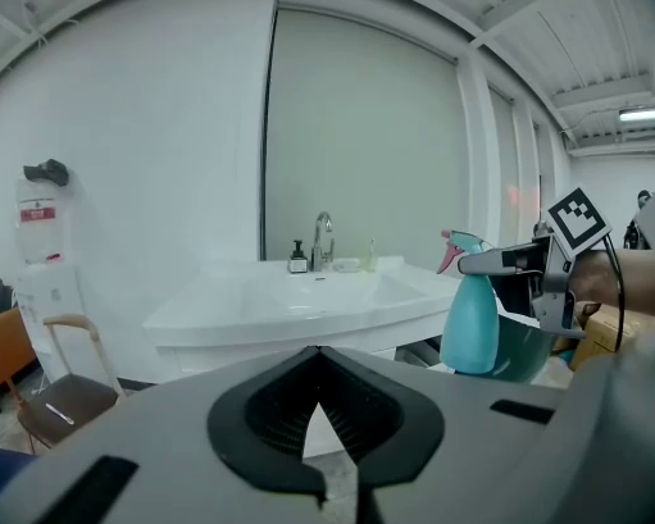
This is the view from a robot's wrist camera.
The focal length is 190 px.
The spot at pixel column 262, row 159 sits 33.8 inches from the camera.
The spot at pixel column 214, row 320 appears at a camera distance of 14.3 inches.
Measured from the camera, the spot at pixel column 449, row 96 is 44.2 inches away.
